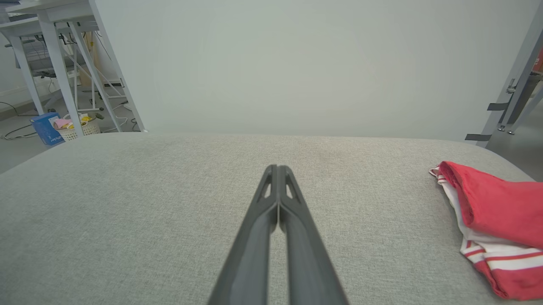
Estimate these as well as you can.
In this image, which is closer: the spot at (x=468, y=175) or the spot at (x=136, y=273)?
A: the spot at (x=136, y=273)
B: the spot at (x=468, y=175)
A
Which one is farther, camera-wise: the spot at (x=332, y=129) or the garment at (x=496, y=216)?
A: the garment at (x=496, y=216)
B: the spot at (x=332, y=129)
B
Which one is farther, camera-wise: the spot at (x=160, y=269) or the spot at (x=78, y=218)?
A: the spot at (x=78, y=218)
B: the spot at (x=160, y=269)
A
I need to know if the spot at (x=233, y=140) is closer than 0.63m to the camera.
A: No
B: Yes
B
If you stretched a string from the garment at (x=496, y=216) straight to the spot at (x=332, y=129), how long would it be?
A: 0.488m
B: 0.050m
C: 0.107m
D: 0.229m
A
Please determine how far apart the spot at (x=468, y=175) and the spot at (x=233, y=140) are.
A: 0.143m
B: 0.241m
C: 0.408m
D: 0.084m
C
